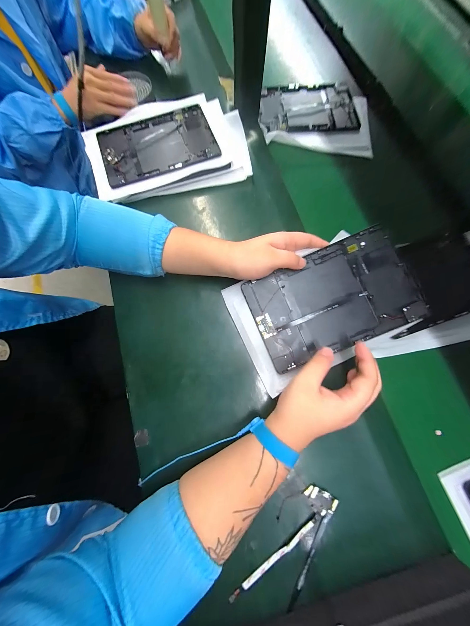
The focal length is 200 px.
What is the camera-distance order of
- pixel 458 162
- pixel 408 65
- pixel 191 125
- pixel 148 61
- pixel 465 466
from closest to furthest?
pixel 465 466
pixel 191 125
pixel 148 61
pixel 458 162
pixel 408 65

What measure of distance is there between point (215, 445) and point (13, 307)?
32.8 cm

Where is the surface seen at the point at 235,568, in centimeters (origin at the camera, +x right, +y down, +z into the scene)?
(0.1, 34.7, 27.7)

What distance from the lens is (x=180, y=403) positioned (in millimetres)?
329

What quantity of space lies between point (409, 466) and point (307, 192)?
1.796 ft

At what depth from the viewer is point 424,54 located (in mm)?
759

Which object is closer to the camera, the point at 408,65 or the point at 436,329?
the point at 436,329

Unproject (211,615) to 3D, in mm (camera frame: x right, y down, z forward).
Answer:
(-31, 409, 275)

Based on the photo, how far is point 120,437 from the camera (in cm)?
39.1

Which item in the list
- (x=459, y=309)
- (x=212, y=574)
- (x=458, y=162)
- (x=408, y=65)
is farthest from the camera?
(x=408, y=65)

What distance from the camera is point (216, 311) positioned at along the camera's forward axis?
1.203 feet

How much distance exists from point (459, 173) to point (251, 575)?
1.251 m

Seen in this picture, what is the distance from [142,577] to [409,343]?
18.49 inches

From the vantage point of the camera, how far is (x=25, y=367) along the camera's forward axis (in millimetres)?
361

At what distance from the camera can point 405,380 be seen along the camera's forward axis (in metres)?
0.336

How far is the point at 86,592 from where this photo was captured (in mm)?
198

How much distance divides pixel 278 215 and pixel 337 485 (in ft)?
1.677

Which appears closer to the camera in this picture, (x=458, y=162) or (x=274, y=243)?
(x=274, y=243)

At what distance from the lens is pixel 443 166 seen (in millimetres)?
754

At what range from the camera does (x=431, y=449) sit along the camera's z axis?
31.0cm

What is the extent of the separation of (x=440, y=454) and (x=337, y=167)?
56.3 centimetres

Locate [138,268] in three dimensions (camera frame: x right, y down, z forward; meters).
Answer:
(-0.167, -0.078, 0.352)
